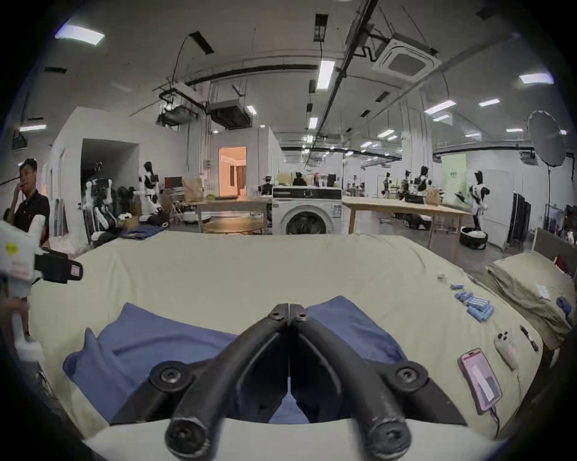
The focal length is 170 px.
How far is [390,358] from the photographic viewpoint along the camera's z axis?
0.701ft

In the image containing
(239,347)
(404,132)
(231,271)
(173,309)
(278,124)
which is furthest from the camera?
(278,124)

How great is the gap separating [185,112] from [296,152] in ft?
17.087

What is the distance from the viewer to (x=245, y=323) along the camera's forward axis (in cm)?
33.4

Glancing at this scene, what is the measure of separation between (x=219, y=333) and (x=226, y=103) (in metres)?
5.738

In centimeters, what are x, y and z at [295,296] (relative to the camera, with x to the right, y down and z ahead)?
(1.9, 17.7, 44.0)

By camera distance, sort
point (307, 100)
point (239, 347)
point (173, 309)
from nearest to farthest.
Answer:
point (239, 347)
point (173, 309)
point (307, 100)

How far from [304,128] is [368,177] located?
3959mm

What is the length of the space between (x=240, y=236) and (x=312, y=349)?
0.953m

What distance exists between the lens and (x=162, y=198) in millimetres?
3774

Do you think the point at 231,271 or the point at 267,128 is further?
the point at 267,128

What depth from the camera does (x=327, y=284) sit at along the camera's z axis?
490mm

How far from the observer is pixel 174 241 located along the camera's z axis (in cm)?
84.7

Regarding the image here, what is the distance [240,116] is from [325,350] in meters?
6.068

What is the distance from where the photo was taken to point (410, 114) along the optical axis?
14.063 ft

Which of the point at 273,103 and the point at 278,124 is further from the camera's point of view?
the point at 278,124

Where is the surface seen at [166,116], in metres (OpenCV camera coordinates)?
(-3.886, -3.663, 3.728)

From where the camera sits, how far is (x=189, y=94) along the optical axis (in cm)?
292.6

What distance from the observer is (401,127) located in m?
5.066

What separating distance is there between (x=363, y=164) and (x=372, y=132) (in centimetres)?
195.5

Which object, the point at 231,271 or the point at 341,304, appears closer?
the point at 341,304

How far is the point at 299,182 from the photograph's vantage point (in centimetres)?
553.4

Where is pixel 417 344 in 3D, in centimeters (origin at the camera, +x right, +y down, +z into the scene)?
(27.0, 23.8, 23.6)
